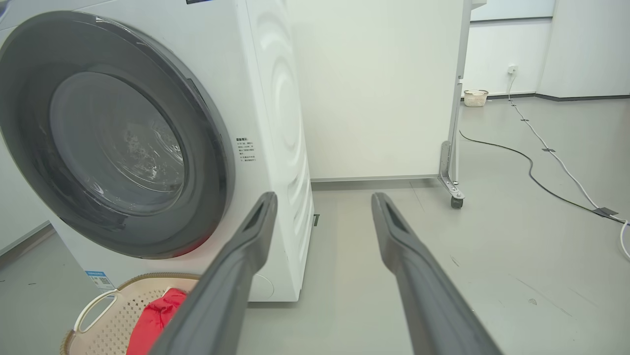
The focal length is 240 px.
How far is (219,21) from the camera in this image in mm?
336

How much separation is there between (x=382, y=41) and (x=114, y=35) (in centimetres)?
78.1

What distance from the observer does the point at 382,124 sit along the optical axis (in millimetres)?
966

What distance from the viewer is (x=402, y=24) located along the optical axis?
31.01 inches

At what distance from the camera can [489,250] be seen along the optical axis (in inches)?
27.64

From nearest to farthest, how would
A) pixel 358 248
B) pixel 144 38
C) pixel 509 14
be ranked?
1. pixel 144 38
2. pixel 358 248
3. pixel 509 14

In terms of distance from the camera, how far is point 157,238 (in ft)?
1.60

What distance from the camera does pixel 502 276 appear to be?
61.4 centimetres

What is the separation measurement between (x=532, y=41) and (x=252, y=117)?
10.080 ft

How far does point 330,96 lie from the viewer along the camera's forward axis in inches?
36.79

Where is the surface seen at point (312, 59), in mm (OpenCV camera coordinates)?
(-8, -504, 877)

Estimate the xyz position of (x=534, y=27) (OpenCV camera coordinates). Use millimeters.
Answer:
(2037, -1577, 2104)

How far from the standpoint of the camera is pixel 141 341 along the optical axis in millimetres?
470

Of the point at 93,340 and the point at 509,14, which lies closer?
the point at 93,340

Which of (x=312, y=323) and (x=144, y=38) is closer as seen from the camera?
(x=144, y=38)

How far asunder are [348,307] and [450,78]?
0.84m

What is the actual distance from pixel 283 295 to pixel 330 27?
34.25 inches

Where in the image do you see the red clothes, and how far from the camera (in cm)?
(154,320), 48.9 cm

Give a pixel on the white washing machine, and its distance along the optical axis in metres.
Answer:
(276,109), 0.502 metres

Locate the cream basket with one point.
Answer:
(98, 315)
